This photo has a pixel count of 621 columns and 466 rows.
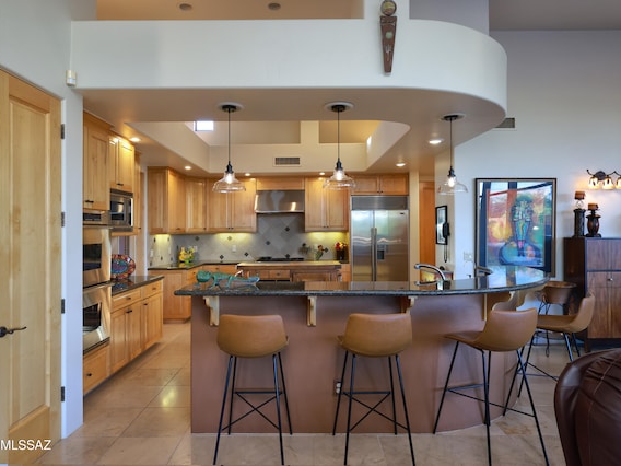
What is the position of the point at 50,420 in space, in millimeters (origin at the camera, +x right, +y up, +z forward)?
(-1720, -1241, 2516)

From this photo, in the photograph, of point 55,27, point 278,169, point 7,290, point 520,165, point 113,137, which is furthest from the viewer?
point 278,169

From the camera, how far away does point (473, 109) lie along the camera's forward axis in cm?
314

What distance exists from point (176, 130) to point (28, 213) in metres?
2.85

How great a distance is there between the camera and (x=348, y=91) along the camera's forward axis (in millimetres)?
2747

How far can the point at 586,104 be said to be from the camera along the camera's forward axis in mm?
4714

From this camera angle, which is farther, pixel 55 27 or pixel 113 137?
pixel 113 137

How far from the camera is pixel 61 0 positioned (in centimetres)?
258

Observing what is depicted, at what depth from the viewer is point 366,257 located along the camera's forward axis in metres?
6.46

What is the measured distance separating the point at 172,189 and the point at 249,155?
4.40 ft

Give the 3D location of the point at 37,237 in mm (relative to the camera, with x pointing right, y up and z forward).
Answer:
(-1720, -31, 2395)

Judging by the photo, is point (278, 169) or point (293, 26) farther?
point (278, 169)

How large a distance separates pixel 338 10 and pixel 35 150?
3.21 m

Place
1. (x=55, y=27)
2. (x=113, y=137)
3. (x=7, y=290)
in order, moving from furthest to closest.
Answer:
(x=113, y=137) → (x=55, y=27) → (x=7, y=290)

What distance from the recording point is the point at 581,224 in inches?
176

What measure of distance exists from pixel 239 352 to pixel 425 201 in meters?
6.00

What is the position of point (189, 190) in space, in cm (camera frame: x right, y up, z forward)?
(-208, 72, 655)

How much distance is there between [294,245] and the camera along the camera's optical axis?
23.4 feet

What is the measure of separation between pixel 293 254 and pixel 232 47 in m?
4.79

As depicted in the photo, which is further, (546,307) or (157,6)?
(546,307)

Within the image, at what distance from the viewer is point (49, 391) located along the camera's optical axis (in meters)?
2.50

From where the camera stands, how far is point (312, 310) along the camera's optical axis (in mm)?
2682

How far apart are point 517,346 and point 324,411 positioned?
1383 millimetres
